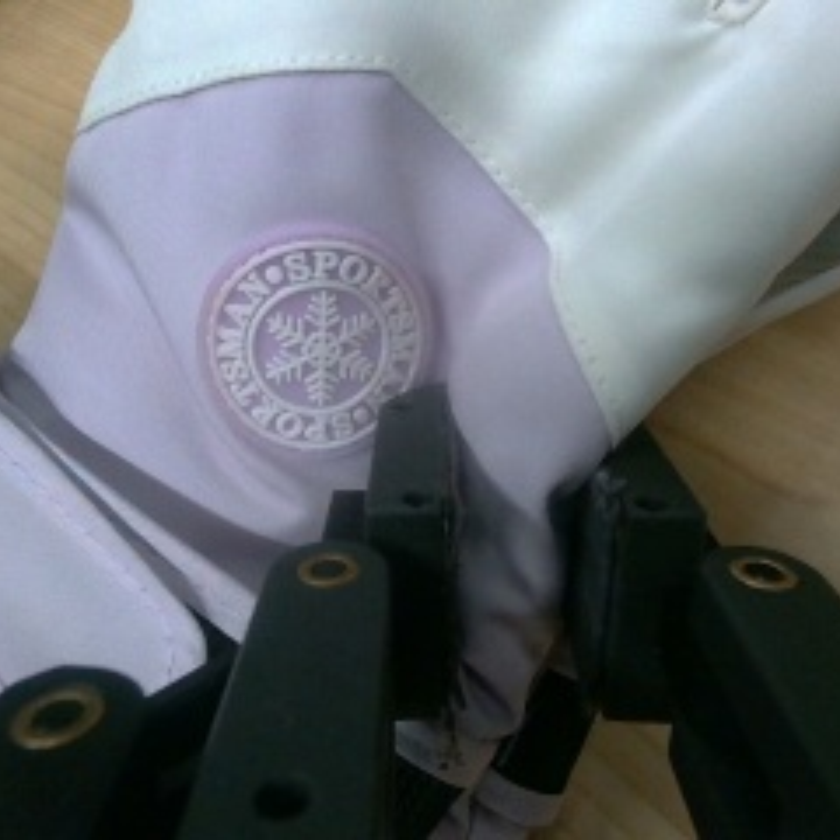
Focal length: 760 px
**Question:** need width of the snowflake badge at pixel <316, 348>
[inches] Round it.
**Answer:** 1

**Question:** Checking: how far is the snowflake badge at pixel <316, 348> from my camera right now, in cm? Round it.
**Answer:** 9

